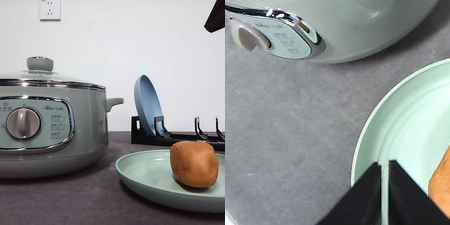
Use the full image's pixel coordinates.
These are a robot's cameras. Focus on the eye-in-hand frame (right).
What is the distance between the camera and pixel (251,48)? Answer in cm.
34.1
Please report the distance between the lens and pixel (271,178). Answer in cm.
37.8
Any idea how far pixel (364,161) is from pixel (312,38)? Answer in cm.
11.3
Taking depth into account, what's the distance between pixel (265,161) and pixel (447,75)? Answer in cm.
20.0
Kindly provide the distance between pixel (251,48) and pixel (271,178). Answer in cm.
12.8
